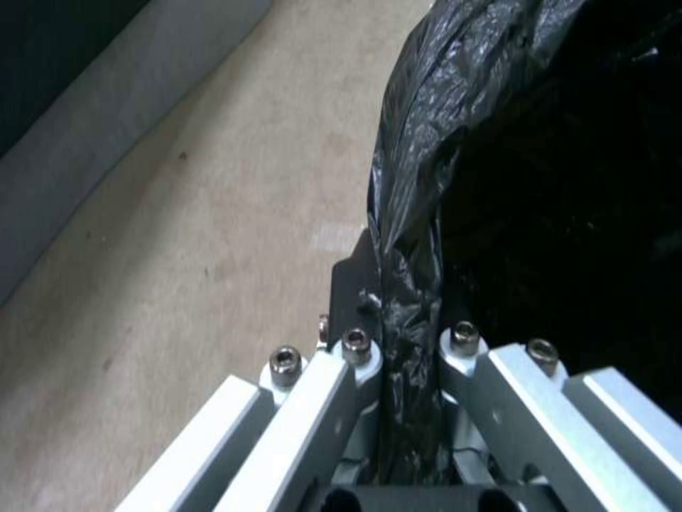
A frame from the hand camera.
Find the depth of point (406,117). I need it in mm.
About 128 millimeters.

Let me know the depth of point (109,298). I need it in mm.
About 569 millimeters.

What depth would a depth sensor at the camera report for point (87,318), in mm?
About 558 millimeters.

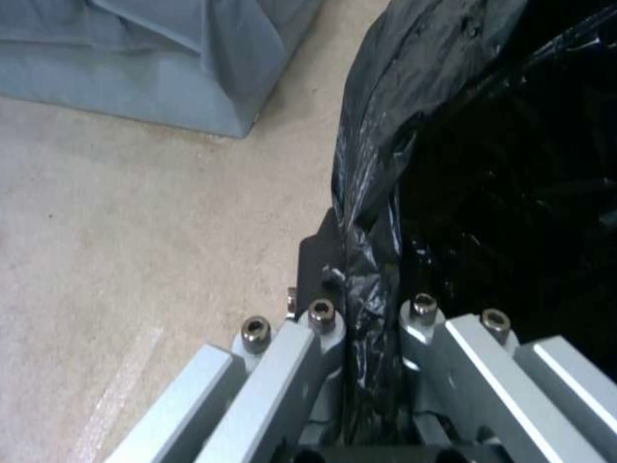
Find the depth of point (112,248). I need it in mm.
About 665 millimeters.

Let me know the depth of point (198,126). I need it in mm.
About 780 millimeters.

What depth would a depth sensor at the camera report for point (417,338), in mm?
About 96 millimeters.

